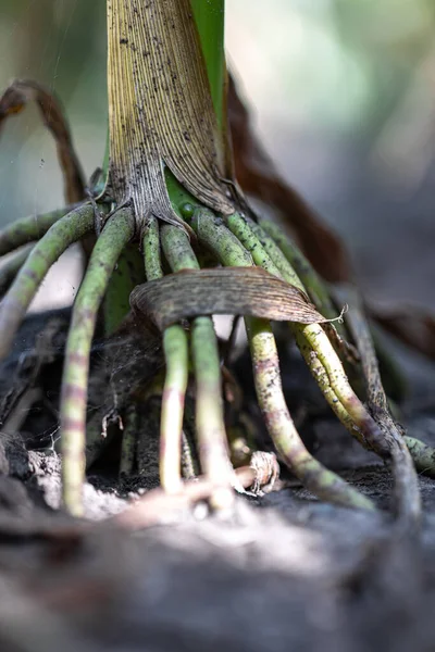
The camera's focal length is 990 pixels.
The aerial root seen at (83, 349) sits 10.4 inches from the camera.
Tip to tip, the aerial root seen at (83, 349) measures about 3.1 inches.
